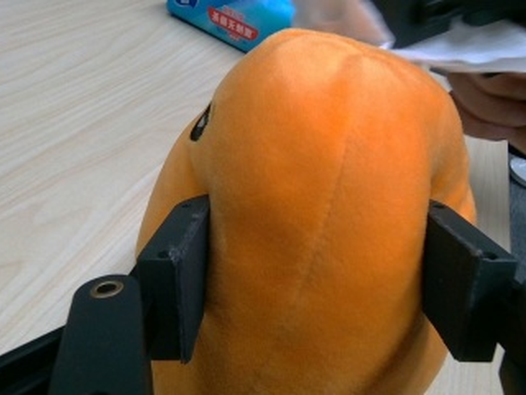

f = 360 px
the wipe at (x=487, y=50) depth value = 121 mm
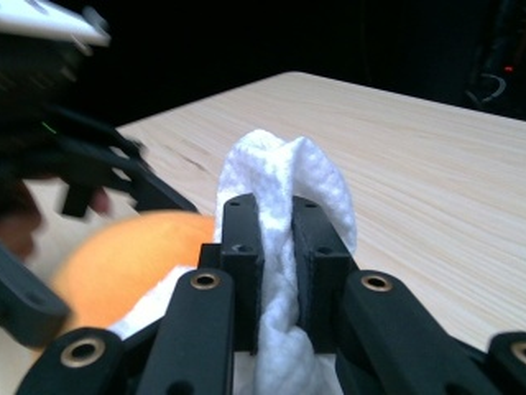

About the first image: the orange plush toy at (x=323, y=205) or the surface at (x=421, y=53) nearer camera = The orange plush toy at (x=323, y=205)
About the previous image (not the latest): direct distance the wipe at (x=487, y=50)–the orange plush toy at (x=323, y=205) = 97 mm
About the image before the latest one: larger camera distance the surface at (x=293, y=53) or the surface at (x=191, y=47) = The surface at (x=191, y=47)
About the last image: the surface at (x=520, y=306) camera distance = 231 mm
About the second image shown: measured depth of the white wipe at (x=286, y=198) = 95 mm
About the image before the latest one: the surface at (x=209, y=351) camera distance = 85 mm
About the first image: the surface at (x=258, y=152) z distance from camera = 77 mm
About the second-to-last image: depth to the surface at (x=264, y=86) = 79 mm
